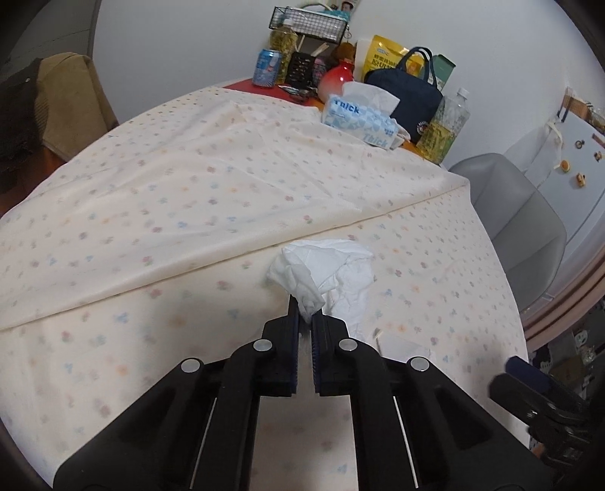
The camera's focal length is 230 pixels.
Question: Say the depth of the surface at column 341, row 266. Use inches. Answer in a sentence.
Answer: The surface at column 341, row 266 appears at a camera distance of 5.4 inches.

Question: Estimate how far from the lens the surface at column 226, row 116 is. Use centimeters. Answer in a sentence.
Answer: The range from the camera to the surface at column 226, row 116 is 29.0 centimeters.

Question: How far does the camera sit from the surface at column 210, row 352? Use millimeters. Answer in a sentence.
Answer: The range from the camera to the surface at column 210, row 352 is 117 millimeters.

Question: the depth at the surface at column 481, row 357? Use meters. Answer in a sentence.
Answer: The depth of the surface at column 481, row 357 is 0.165 meters.

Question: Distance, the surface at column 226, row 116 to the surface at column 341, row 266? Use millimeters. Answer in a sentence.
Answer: The surface at column 226, row 116 and the surface at column 341, row 266 are 283 millimeters apart.

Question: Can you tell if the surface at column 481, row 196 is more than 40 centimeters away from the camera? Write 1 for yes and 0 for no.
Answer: 1

